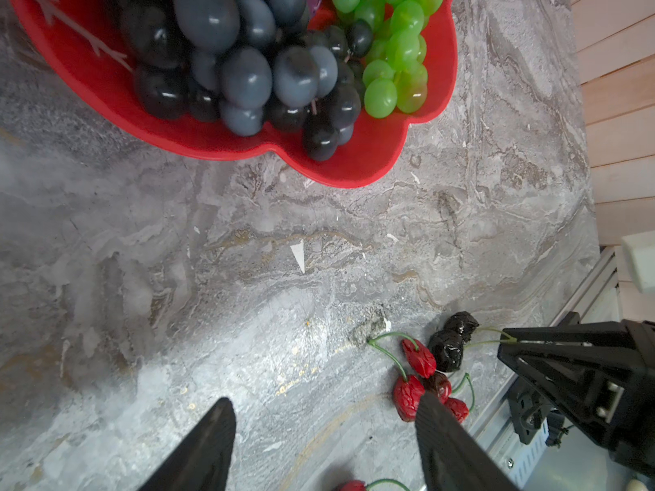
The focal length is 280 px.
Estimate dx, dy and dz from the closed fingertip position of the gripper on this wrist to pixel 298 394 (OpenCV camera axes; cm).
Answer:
(-1.7, 3.7, 8.3)

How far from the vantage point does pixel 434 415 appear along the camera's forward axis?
7.9cm

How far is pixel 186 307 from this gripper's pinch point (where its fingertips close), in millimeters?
91

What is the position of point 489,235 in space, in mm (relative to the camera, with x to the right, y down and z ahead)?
(174, -9, 297)

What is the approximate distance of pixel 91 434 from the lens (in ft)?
0.40

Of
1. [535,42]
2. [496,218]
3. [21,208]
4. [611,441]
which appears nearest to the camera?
[21,208]

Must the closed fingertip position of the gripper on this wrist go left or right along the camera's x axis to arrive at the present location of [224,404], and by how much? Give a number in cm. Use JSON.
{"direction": "left", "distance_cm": 3.1}

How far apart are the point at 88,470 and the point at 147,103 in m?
0.15

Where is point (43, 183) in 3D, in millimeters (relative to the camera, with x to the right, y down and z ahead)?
(-120, -24, 116)

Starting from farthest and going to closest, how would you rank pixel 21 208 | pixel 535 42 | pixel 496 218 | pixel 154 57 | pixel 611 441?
pixel 535 42
pixel 496 218
pixel 611 441
pixel 21 208
pixel 154 57

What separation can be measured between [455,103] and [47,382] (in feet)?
1.11

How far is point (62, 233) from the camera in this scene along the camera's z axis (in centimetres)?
11.9

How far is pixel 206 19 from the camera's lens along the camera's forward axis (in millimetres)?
83

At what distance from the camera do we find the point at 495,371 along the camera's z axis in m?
0.30

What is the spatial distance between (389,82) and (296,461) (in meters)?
0.22

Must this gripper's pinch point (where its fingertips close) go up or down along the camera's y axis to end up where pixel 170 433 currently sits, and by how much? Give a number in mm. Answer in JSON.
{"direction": "down", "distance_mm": 37}

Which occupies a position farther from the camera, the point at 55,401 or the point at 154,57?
the point at 55,401

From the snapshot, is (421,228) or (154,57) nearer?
(154,57)

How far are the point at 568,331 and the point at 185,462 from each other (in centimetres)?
27.9

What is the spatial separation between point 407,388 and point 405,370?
2.2cm

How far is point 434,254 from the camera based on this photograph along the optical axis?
24.9cm

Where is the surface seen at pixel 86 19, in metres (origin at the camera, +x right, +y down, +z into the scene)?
(-0.080, -0.070, 0.093)

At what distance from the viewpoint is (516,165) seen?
32.9 cm

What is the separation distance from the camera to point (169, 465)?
6.4 cm

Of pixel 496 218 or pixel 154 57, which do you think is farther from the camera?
pixel 496 218

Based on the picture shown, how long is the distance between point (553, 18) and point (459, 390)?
47.4 cm

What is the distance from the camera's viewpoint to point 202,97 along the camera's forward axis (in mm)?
110
